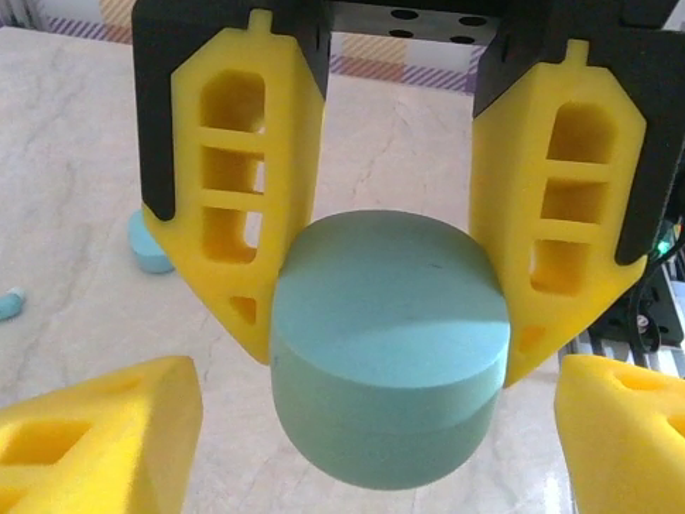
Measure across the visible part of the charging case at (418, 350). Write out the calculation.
Actual size ≈ 3.5 cm
Edge pixels: (270, 350), (506, 350)
Size in the image = 506 - 270 = 236 px
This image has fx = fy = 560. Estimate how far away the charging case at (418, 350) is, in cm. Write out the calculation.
Depth = focal length · actual size / size in the image = 560 · 3.5 / 236 = 8.3 cm
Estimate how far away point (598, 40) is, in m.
0.084
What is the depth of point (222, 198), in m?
0.092
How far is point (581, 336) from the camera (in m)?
0.420
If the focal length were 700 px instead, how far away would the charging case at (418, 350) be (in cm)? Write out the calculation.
Depth = focal length · actual size / size in the image = 700 · 3.5 / 236 = 10.4 cm
